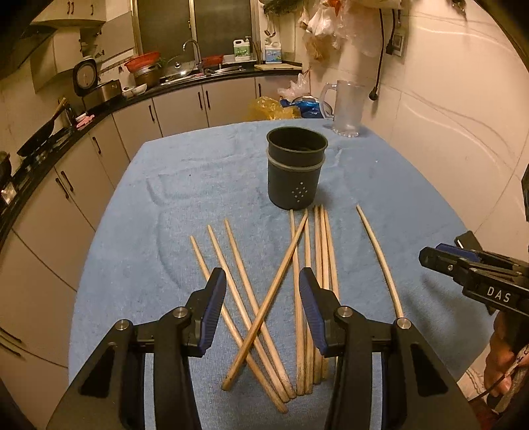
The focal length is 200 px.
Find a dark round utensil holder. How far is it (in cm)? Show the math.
Location: (304, 145)
Opposite edges: (268, 167), (320, 168)
Size in pixels = sqrt((320 - 268)**2 + (168 - 167)**2) = 52 px
Physical size ~ 6.9 cm
Distance from the camera = focal length * physical size / size in pixels = 200 * 6.9 / 52 = 26.5 cm
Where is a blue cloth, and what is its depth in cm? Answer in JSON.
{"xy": [188, 181], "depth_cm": 35.6}
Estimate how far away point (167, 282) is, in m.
0.220
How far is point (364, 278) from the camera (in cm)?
21.8
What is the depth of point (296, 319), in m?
0.190
